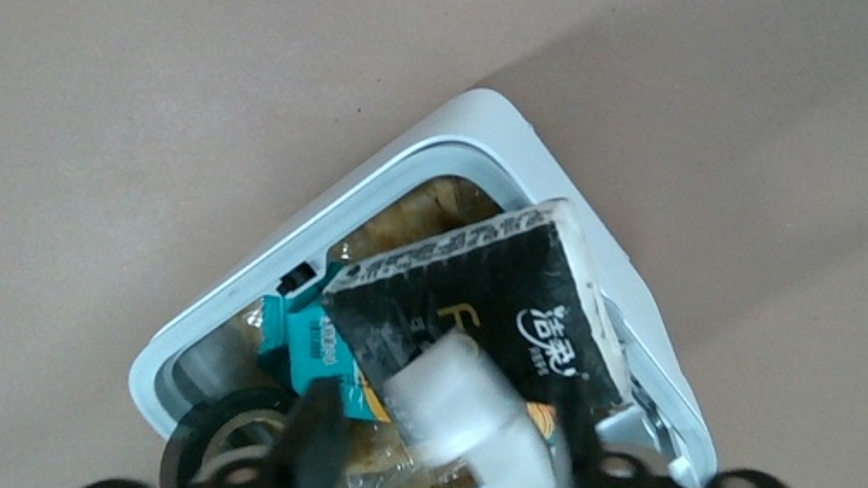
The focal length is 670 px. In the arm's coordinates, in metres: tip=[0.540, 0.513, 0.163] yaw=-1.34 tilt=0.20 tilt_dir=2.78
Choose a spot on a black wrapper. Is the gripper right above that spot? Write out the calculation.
Black wrapper: at (471, 307)
Spot straight below the gripper: (450, 393)
Offset right in the picture ≈ 0.004 m
Offset up in the picture ≈ 0.016 m
Picture right, in the arm's axes = (cos(yaw), sin(yaw)) = (cos(-1.34), sin(-1.34)) = (0.229, -0.973)
Picture up, in the arm's axes = (-sin(yaw), cos(yaw)) = (0.973, 0.229)
Move = offset right · picture right + offset up · picture up = 0.004 · (0.229, -0.973) + 0.016 · (0.973, 0.229) = (0.016, 0.000) m
Goal = tip + move = (0.540, 0.513) + (0.016, 0.000) = (0.556, 0.513) m
Distance to move = √(0.016² + 0.000²) = 0.016 m
Lined up (within 0.02 m)? 0.016 < 0.02, so yes
